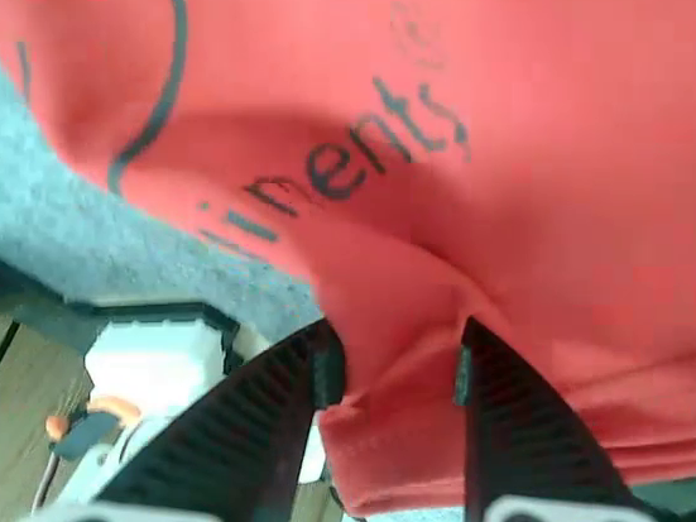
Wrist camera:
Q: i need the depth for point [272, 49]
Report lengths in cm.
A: roughly 11.1 cm
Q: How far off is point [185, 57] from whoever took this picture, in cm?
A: roughly 11.8 cm
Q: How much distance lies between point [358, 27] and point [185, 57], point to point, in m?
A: roughly 0.038 m
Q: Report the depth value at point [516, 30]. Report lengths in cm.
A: roughly 9.5 cm
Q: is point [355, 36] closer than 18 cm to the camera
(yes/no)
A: yes
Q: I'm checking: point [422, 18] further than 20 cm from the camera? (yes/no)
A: no
